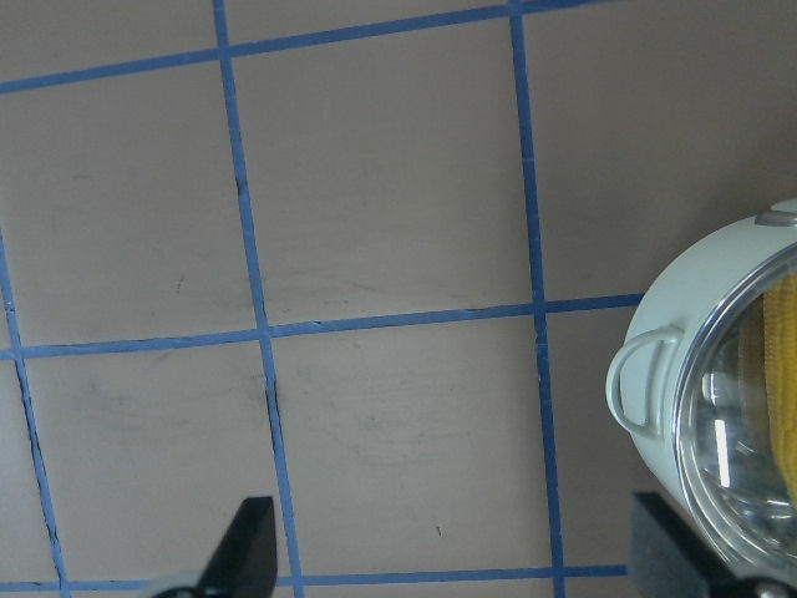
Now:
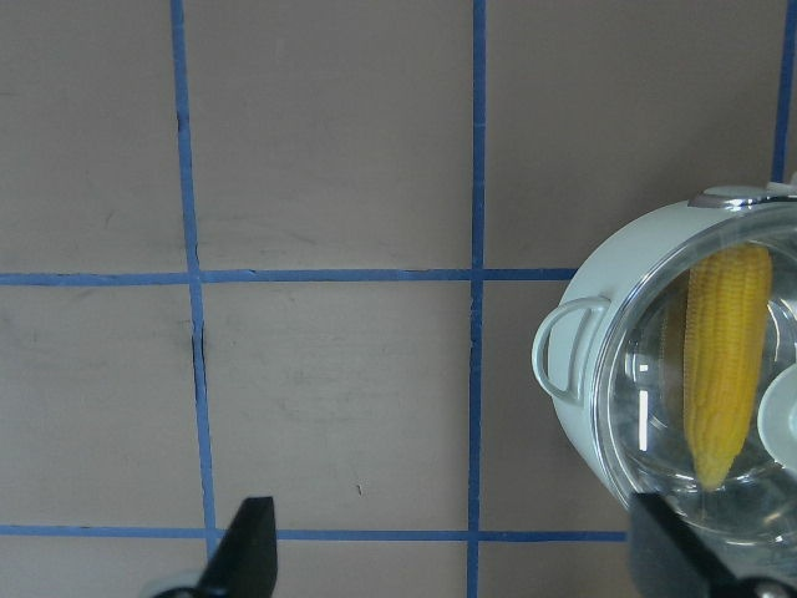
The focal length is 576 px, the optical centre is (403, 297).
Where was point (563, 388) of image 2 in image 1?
[641, 422]
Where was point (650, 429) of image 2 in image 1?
[736, 456]
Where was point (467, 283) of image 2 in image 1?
[530, 317]
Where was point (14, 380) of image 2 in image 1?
[104, 443]
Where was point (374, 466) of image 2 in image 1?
[451, 506]
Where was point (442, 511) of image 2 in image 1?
[525, 548]
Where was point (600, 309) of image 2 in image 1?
[673, 340]
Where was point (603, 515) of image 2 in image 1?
hidden
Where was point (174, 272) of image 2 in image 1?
[245, 329]
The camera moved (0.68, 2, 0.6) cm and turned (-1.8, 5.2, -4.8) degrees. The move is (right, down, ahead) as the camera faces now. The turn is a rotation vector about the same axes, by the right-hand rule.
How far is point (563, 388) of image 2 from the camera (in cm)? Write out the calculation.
In image 1: (641, 422)
Lens distortion: small
Without the rotation = (641, 422) rotated by (1.8, -5.2, 4.8) degrees = (571, 416)
Disparity in y = 416 - 388 = 28 px
Pixels from centre = 416 - 297 = 119 px
Depth = (focal length · move down - pixels from centre · move ahead) / disparity = (576 · 2 - 119 · 0.6) / 28 = (1152 - 71.4) / 28 = 1080.6 / 28 = 38.6 cm
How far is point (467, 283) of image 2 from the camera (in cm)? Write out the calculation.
In image 1: (530, 317)
Lens distortion: small
Without the rotation = (530, 317) rotated by (1.8, -5.2, 4.8) degrees = (475, 307)
Disparity in y = 307 - 283 = 24 px
Pixels from centre = 307 - 297 = 10 px
Depth = (focal length · move down - pixels from centre · move ahead) / disparity = (576 · 2 - 10 · 0.6) / 24 = (1152 - 6) / 24 = 1146 / 24 = 47.8 cm
